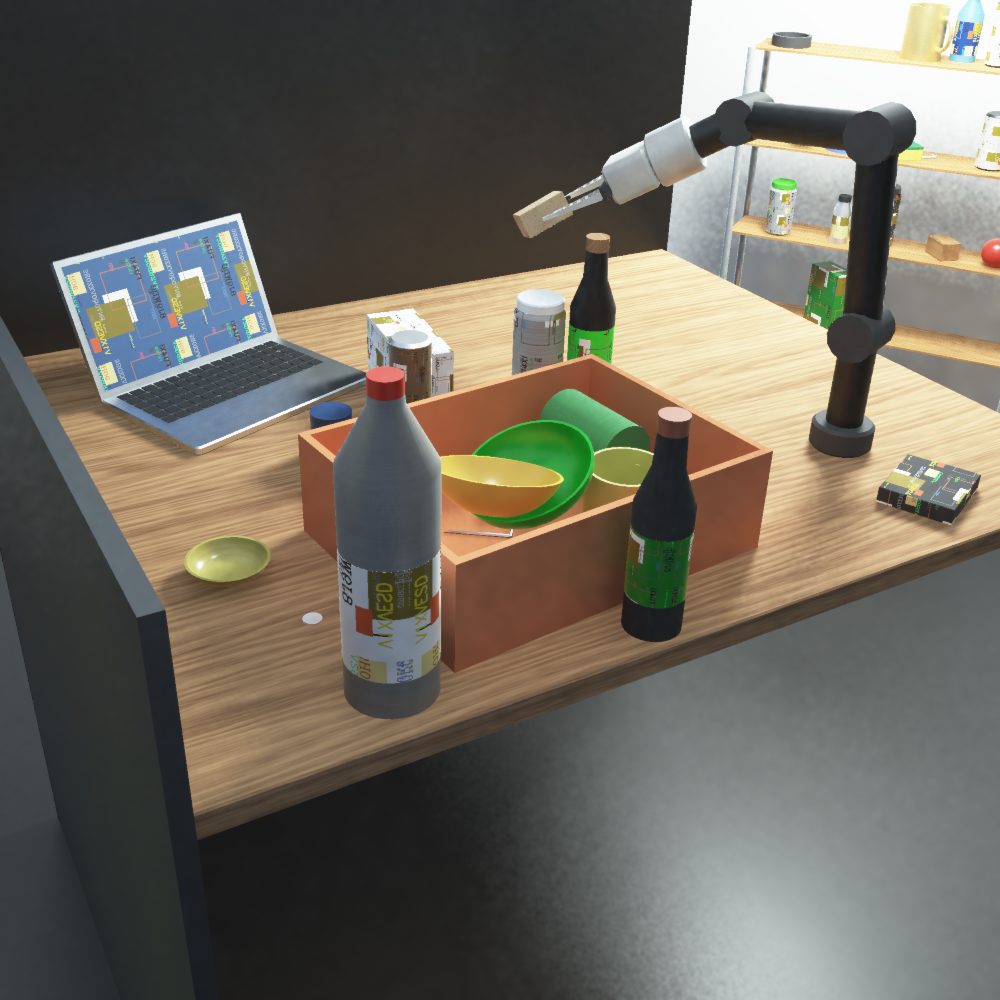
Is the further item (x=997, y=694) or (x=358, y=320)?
(x=997, y=694)

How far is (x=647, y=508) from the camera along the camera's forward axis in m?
1.093

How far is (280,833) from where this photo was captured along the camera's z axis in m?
2.095

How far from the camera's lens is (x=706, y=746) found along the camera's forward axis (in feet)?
7.616

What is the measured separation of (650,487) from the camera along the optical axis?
1.090m

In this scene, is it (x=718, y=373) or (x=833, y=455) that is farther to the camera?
(x=718, y=373)

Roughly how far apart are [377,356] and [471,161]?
48.2cm

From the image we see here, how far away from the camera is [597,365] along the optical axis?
1443 mm

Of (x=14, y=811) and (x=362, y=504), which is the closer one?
(x=362, y=504)

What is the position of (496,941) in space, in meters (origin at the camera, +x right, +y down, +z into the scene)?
(-0.006, 0.706, 1.909)

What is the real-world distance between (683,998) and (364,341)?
1112 mm

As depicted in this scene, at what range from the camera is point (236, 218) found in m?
1.703

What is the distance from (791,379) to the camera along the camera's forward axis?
5.594 ft

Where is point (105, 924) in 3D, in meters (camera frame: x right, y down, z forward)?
(-0.569, 0.612, 1.721)

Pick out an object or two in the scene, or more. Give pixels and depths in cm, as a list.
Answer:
- jar [538, 330]: 153.6 cm
- laptop [191, 337]: 165.2 cm

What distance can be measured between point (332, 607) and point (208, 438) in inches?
15.21

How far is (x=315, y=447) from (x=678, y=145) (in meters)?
0.673

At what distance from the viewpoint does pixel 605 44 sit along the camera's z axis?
1.943 meters
